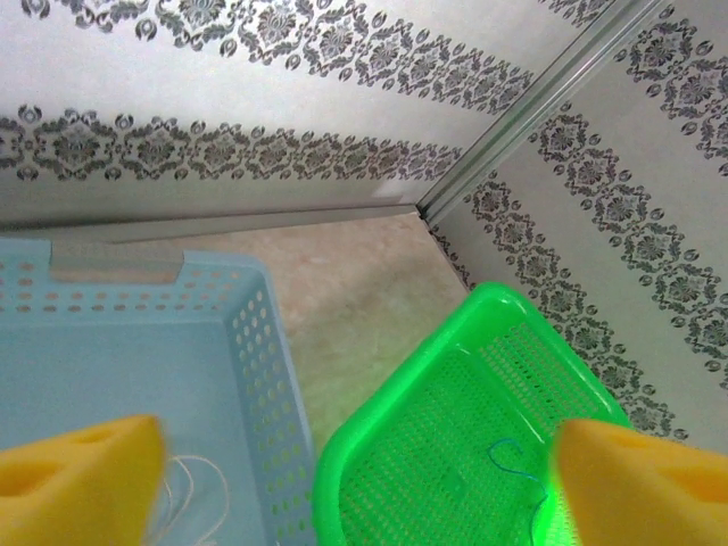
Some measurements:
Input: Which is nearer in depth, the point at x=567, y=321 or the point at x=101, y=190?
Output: point at x=101, y=190
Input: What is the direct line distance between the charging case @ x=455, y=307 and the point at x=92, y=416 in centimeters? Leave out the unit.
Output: not visible
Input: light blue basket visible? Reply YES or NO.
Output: YES
